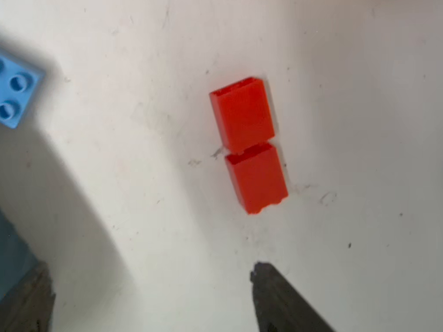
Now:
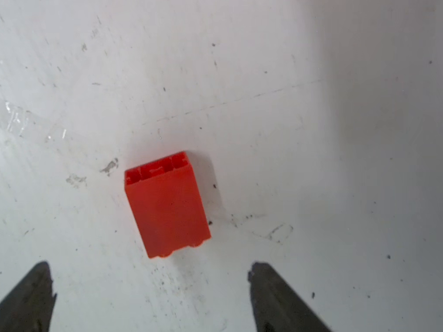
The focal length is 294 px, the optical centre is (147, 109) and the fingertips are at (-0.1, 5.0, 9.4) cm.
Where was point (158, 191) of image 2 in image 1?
[248, 170]
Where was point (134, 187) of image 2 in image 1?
[233, 167]
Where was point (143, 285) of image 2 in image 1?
[233, 240]
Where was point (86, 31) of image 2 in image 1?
[210, 61]
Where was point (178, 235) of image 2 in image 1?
[266, 198]
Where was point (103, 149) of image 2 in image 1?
[213, 140]
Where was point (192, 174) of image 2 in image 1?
[271, 157]
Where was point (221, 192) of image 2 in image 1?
[289, 169]
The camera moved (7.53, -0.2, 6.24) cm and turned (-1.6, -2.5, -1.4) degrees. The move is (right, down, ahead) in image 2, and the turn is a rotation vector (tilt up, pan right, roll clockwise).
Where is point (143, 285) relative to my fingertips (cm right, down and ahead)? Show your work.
Same point in image 1: (233, 240)
Lens distortion: small
Corrected for the turn = (233, 240) rotated by (1.6, 2.5, 1.4) degrees = (243, 234)
Shift in x = 243 - 143 = 100 px
Pixels from centre = 243 - 147 = 96 px
Depth = (focal length * move right - pixels from centre * move ahead) / shift = (294 * 7.53 - 96 * 6.24) / 100 = (2213.82 - 599.04) / 100 = 1614.78 / 100 = 16.1 cm
Right of the camera: about -0.3 cm
Down from the camera: about 9.0 cm
Offset = (right, down, depth) - fingertips = (-0.3, 9.0, 16.1) - (-0.1, 5.0, 9.4) = (-0.2, 4.0, 6.7) cm
Is that point where the fingertips would close? no
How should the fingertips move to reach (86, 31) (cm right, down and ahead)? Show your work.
Same point in image 1: (210, 61)
Lens distortion: small
Corrected for the turn = (210, 61) rotated by (1.6, 2.5, 1.4) degrees = (225, 54)
Shift in x = 225 - 86 = 139 px
Pixels from centre = 225 - 147 = 78 px
Depth = (focal length * move right - pixels from centre * move ahead) / shift = (294 * 7.53 - 78 * 6.24) / 139 = (2213.82 - 486.72) / 139 = 1727.1 / 139 = 12.4 cm
Right of the camera: about -2.6 cm
Down from the camera: about -3.1 cm
Offset = (right, down, depth) - fingertips = (-2.6, -3.1, 12.4) - (-0.1, 5.0, 9.4) = (-2.5, -8.1, 3.0) cm
Is that point where the fingertips would close? no
